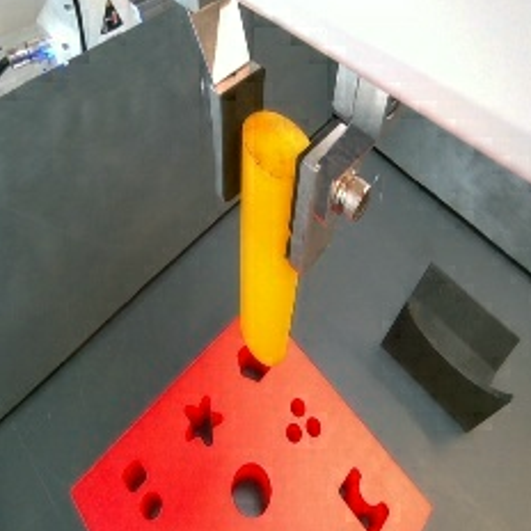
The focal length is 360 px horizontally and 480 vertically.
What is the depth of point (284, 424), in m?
0.345
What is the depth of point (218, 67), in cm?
13.2
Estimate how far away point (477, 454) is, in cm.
39.7
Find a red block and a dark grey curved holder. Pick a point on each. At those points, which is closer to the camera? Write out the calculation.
Red block: pixel (255, 472), depth: about 34.2 cm
Dark grey curved holder: pixel (449, 339), depth: about 45.2 cm
Compare the depths: 34.2 < 45.2
Closer to the camera: red block
